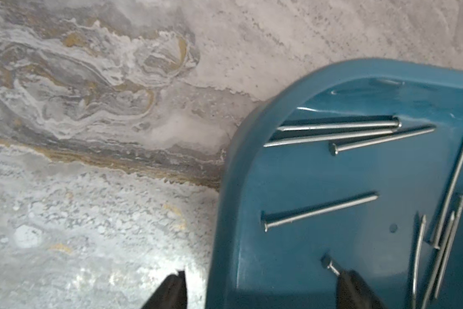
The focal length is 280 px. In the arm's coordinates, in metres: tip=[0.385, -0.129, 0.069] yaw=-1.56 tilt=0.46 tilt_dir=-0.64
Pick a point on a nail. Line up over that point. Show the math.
Nail: pixel (350, 146)
Spot straight below the gripper: (233, 214)
Error right in the image: about 0.064 m
Error up in the image: about 0.030 m
Image right, in the arm's axes = (cos(yaw), sin(yaw)) = (cos(-1.56), sin(-1.56)) = (0.011, -1.000)
Image up, in the arm's axes = (-sin(yaw), cos(yaw)) = (1.000, 0.011)
Move = error right * image right + error up * image up = 0.064 * (0.011, -1.000) + 0.030 * (1.000, 0.011) = (0.031, -0.064) m
Target = tip + move = (0.385, -0.129) + (0.031, -0.064) = (0.416, -0.193) m
Distance to move = sqrt(0.031^2 + (-0.064)^2) = 0.071 m
Already lined up (within 0.02 m)? 0.071 >= 0.02, so no
